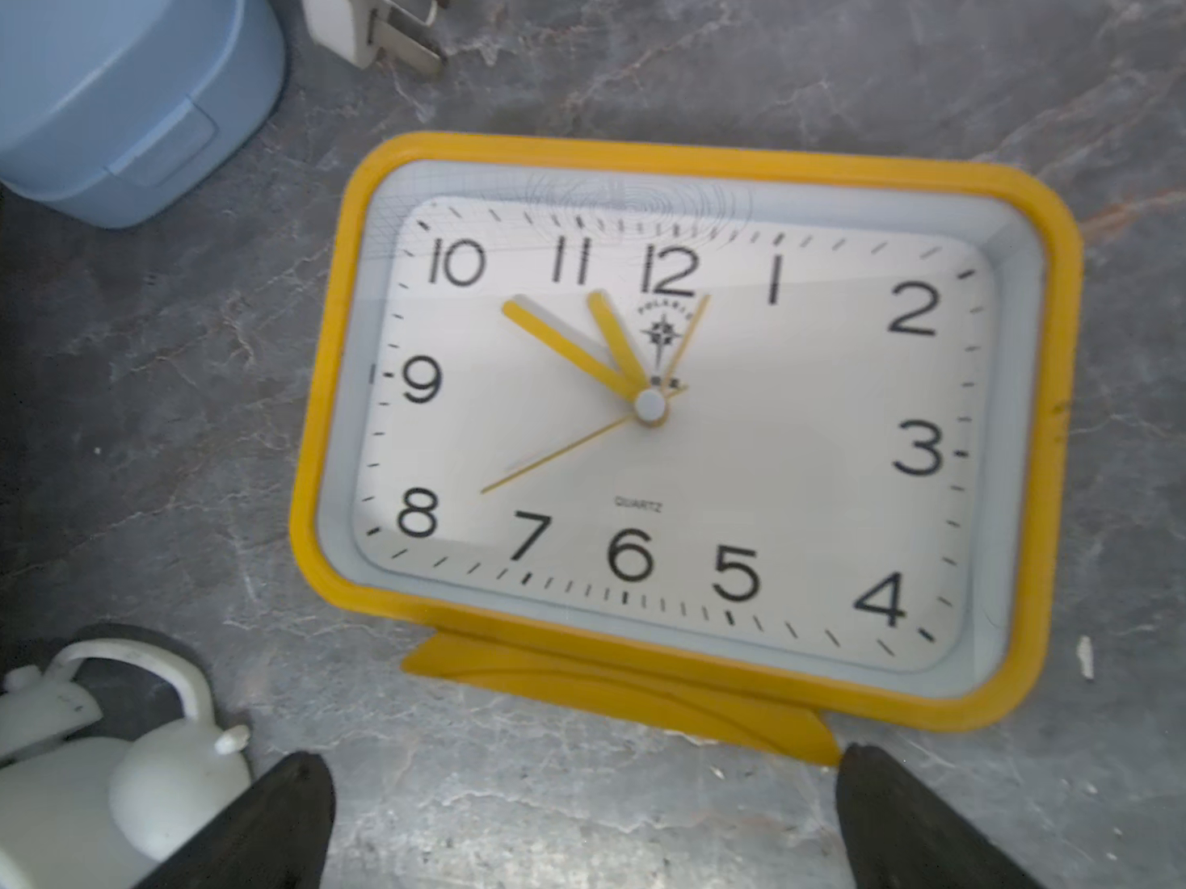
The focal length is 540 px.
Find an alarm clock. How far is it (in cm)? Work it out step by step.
Location: (688, 423)
Edges: (308, 408), (1061, 478)
Size in pixels = √((1061 − 308)² + (478 − 408)²) = 756 px
Actual size ≈ 17.7 cm
Distance from the camera = focal length × actual size / size in pixels = 540 × 17.7 / 756 = 12.6 cm
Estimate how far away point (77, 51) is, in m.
0.135
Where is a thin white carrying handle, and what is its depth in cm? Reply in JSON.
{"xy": [111, 648], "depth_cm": 15.7}
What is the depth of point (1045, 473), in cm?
11.6
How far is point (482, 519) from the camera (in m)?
0.147
